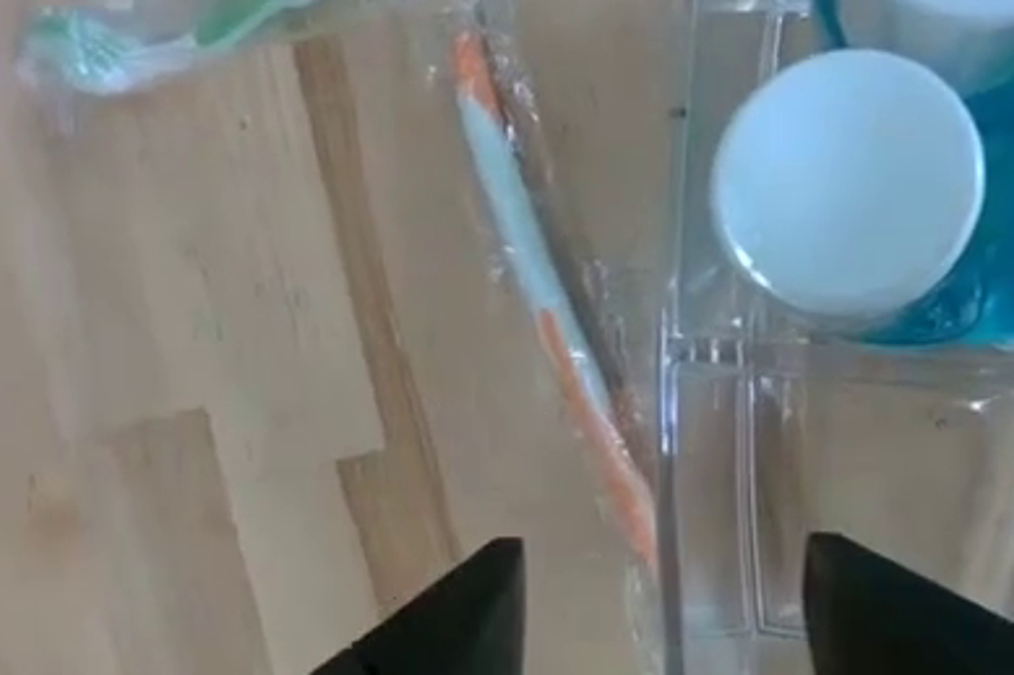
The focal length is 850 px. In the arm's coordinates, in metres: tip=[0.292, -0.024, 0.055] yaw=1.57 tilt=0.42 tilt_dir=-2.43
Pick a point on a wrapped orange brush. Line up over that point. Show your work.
Wrapped orange brush: pixel (556, 342)
Going straight down, the gripper lands at: (745, 515)
Gap right in the image ≈ -0.039 m
Gap up in the image ≈ 0.035 m
Image right, in the arm's axes = (cos(yaw), sin(yaw)) = (cos(1.57), sin(1.57)) = (0.001, 1.000)
Image up, in the arm's axes = (-sin(yaw), cos(yaw)) = (-1.000, 0.001)
Move = gap right × image right + gap up × image up = -0.039 × (0.001, 1.000) + 0.035 × (-1.000, 0.001) = (-0.035, -0.039) m
Target = tip + move = (0.292, -0.024) + (-0.035, -0.039) = (0.257, -0.063) m
Distance to move = √((-0.035)² + (-0.039)²) = 0.052 m
Lined up already (within 0.02 m)? 0.052 ≥ 0.02, so no
